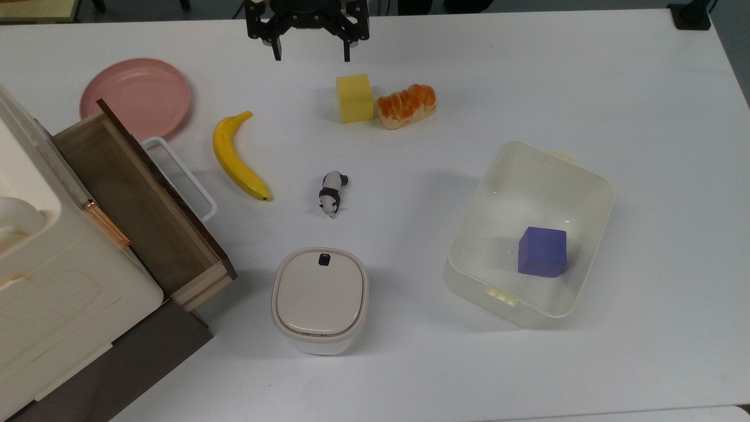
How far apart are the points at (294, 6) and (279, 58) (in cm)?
13.1
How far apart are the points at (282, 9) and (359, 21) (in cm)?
9.3
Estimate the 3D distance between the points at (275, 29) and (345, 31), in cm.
8.7
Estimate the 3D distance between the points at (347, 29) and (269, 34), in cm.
9.8
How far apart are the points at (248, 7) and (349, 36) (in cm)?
12.6
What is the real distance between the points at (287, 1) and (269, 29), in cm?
9.5
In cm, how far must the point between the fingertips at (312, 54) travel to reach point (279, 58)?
4.5
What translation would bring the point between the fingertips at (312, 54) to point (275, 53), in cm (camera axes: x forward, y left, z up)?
-1.8, 4.7, -0.3
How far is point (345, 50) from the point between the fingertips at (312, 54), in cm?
5.3
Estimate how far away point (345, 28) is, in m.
0.672
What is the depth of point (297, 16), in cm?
62.2
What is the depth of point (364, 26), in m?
0.643
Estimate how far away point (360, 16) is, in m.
0.628
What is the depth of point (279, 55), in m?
0.701
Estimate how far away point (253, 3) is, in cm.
61.3
